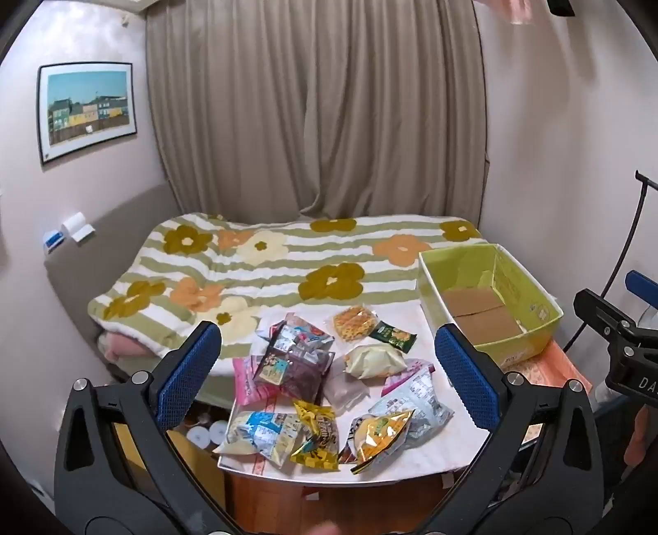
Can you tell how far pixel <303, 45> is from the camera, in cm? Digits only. 114.6
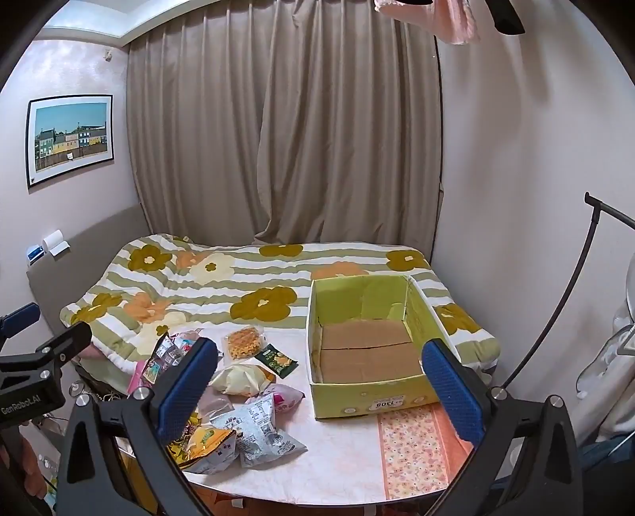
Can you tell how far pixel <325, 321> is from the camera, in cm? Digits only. 58.5
